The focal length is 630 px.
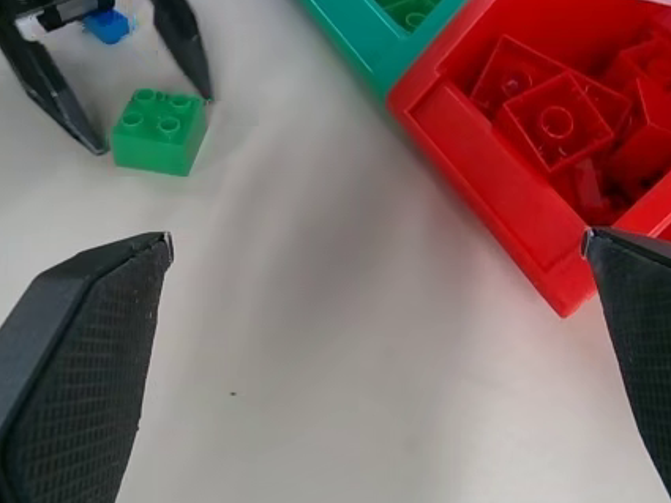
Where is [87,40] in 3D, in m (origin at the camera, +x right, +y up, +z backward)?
(-0.126, 0.108, -0.314)

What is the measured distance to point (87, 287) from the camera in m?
0.07

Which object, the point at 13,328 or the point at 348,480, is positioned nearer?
the point at 13,328

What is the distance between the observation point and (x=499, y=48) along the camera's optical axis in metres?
0.25

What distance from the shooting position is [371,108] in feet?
0.99

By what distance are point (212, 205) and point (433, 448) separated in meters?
0.13

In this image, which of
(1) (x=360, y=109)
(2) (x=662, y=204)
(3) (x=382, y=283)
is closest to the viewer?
(2) (x=662, y=204)

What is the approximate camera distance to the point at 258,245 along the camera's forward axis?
25.2cm

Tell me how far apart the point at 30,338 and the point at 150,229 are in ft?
0.62

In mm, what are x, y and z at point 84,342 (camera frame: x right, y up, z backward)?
(-28, -10, -72)

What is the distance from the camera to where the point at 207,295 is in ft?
0.78

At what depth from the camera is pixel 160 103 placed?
26.8 cm

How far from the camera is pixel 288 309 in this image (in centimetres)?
23.5

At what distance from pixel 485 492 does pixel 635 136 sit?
0.15 metres

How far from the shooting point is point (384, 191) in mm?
272

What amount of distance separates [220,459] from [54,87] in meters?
0.16

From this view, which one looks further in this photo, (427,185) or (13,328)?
(427,185)
